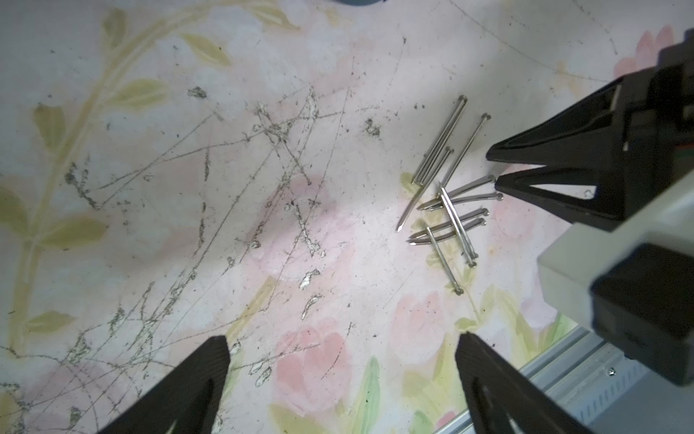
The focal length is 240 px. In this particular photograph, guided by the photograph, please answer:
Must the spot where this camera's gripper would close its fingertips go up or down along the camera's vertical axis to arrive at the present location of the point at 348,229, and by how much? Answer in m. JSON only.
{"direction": "up", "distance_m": 0.038}

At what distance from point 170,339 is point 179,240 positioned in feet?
0.197

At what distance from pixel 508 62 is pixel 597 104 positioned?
7.6 centimetres

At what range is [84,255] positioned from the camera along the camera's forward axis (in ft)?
0.443

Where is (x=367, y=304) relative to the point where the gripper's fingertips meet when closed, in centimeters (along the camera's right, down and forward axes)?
(2.0, 1.8, 9.7)

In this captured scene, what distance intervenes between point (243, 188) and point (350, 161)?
7.4 centimetres

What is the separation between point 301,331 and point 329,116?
14.5cm

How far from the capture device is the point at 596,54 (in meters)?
0.230

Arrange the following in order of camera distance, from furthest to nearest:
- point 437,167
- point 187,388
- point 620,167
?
point 437,167 > point 620,167 > point 187,388

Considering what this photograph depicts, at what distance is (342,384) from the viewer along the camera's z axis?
195 mm

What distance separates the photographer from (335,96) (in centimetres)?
16.4

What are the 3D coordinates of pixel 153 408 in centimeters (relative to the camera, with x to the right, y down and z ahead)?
(-4.9, 4.8, 6.3)

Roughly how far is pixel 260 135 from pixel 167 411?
0.130 m

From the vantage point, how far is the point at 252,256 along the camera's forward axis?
0.531 feet

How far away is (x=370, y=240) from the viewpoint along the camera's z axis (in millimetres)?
186

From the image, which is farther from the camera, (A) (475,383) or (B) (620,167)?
(B) (620,167)

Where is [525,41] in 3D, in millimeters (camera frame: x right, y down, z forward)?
(154, -134, 204)

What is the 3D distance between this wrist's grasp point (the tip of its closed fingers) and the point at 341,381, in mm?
124

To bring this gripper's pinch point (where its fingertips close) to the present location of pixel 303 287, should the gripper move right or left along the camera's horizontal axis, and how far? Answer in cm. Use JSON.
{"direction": "left", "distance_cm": 2.8}

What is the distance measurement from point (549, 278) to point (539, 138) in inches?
4.65

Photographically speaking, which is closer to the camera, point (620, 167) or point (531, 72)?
point (620, 167)

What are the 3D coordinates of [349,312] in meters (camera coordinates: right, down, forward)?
(0.006, 0.073, 0.188)

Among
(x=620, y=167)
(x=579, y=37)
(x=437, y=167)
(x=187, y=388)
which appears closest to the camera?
(x=187, y=388)

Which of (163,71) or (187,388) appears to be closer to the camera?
(187,388)

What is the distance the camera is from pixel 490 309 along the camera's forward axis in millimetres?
232

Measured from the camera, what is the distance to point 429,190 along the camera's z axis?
195mm

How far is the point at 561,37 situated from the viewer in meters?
0.215
